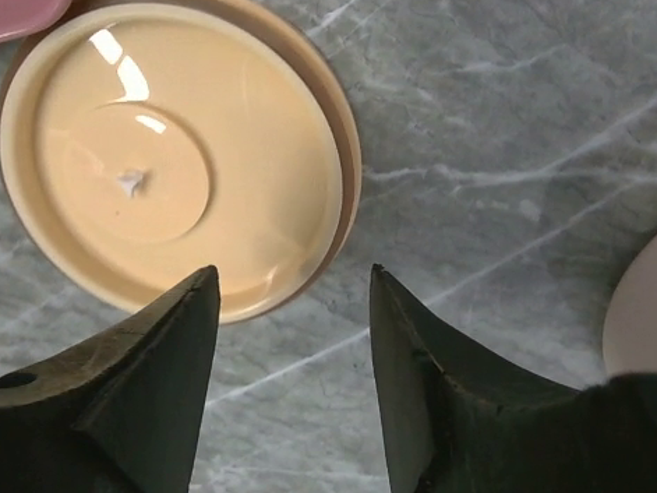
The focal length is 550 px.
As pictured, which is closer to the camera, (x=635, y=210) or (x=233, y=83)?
(x=233, y=83)

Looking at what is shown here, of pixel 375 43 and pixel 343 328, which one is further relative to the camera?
pixel 343 328

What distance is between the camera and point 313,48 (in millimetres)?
154

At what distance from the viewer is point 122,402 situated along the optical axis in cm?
7.7

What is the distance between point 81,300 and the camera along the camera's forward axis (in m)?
0.209

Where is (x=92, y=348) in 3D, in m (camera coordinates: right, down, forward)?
(-0.039, 0.017, 0.091)

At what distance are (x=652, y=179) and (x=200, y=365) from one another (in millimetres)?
145

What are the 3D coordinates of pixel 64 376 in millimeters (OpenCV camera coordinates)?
(-37, 18, 78)

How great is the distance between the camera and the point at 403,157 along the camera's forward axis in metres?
0.171

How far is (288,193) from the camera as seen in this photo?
167 millimetres

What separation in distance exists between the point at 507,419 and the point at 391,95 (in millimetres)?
131

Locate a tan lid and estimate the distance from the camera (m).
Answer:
(162, 148), 0.163 m

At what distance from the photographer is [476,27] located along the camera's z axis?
0.150m

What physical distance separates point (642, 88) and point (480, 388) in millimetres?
126

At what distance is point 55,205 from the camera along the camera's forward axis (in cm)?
17.7

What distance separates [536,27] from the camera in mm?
150

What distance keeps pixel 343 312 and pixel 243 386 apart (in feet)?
0.186
